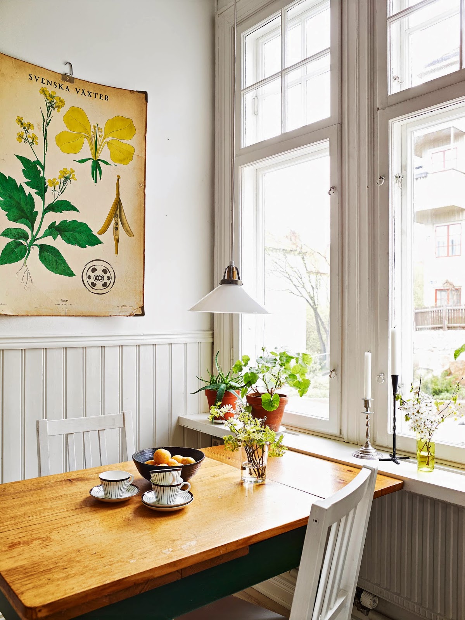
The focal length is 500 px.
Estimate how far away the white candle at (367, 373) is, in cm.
188.4
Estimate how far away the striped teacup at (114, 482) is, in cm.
148.9
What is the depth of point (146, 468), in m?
1.649
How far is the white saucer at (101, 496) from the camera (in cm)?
152.5
